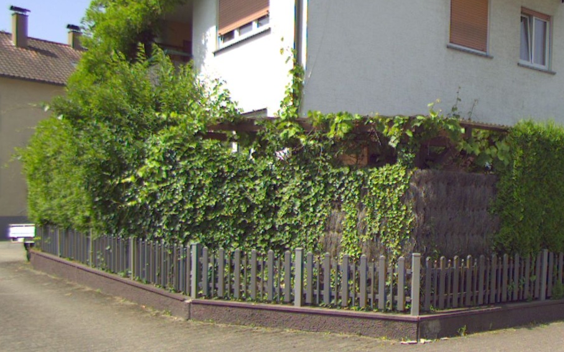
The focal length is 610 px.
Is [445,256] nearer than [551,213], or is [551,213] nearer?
[445,256]

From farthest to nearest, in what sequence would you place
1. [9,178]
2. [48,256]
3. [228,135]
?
[9,178] → [48,256] → [228,135]

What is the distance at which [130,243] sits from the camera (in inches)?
385

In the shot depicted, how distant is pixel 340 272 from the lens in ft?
23.5

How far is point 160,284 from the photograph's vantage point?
8896 millimetres

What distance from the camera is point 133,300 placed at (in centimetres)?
935

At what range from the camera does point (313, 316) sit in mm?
7041

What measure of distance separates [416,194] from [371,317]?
145 centimetres

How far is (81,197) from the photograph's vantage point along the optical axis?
37.7 feet

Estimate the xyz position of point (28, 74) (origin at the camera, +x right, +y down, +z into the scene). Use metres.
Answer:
(-11.04, -4.23, 29.59)

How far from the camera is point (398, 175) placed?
7051mm

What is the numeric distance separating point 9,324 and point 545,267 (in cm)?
679

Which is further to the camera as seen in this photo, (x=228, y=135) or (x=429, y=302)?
(x=228, y=135)

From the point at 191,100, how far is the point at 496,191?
4.42 meters

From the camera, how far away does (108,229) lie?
1099cm

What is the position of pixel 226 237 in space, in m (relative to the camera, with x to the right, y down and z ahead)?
(-0.70, 0.78, 8.20)

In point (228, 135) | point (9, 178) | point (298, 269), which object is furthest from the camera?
point (9, 178)

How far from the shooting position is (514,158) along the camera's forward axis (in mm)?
7487

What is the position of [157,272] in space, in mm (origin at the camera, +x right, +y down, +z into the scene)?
(-1714, 1305, 8916)

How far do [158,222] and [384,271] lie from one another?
10.4 ft

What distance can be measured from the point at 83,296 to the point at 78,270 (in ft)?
6.41

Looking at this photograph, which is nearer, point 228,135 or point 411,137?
point 411,137

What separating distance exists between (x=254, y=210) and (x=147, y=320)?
1864 mm
